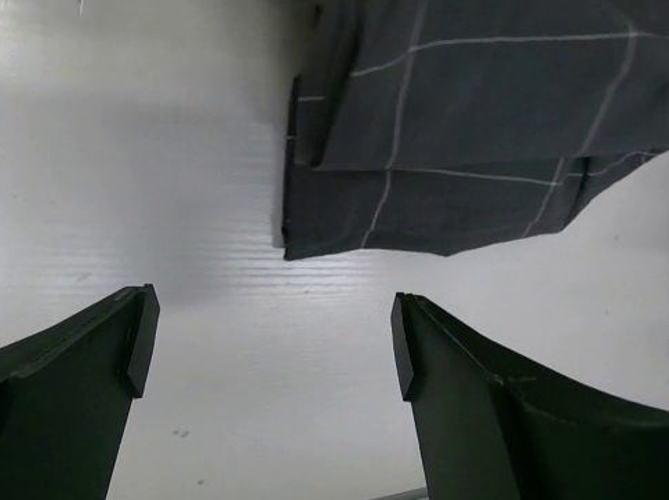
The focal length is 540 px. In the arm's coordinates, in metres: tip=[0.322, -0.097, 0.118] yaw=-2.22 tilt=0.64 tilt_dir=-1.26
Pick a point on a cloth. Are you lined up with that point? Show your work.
Cloth: at (511, 57)
Where the gripper would land if lowered straight down: (188, 200)
Error right in the picture ≈ 0.118 m
Error up in the picture ≈ 0.061 m
Picture right, in the arm's axes = (cos(yaw), sin(yaw)) = (cos(-2.22), sin(-2.22)) = (-0.605, -0.797)
Picture up, in the arm's axes = (-sin(yaw), cos(yaw)) = (0.797, -0.605)
Move = error right × picture right + error up × picture up = 0.118 × (-0.605, -0.797) + 0.061 × (0.797, -0.605) = (-0.023, -0.131) m
Target = tip + move = (0.322, -0.097) + (-0.023, -0.131) = (0.299, -0.228) m
Distance to move = √((-0.023)² + (-0.131)²) = 0.133 m
Lined up (within 0.02 m)? 0.133 ≥ 0.02, so no
